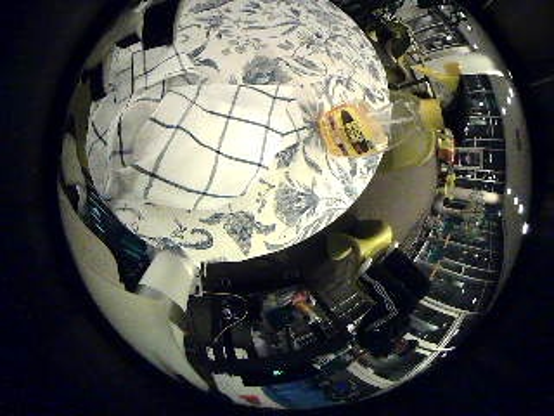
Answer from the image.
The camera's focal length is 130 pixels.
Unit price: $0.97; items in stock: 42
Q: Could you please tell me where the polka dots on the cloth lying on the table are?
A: It has grid lines, not polka dots.
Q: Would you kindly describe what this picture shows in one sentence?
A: A fisheye view shows a round table with a blue-grey floral covering, holding a white cloth with dark grid lines and a clear bottle with a yellow-orange label, in a cluttered indoor space with cables and equipment.
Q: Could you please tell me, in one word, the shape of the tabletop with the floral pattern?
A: Round
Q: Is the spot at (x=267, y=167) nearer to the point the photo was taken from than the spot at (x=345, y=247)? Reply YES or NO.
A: YES
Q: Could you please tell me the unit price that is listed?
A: $0.97
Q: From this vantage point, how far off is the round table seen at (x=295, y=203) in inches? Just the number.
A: 9.2
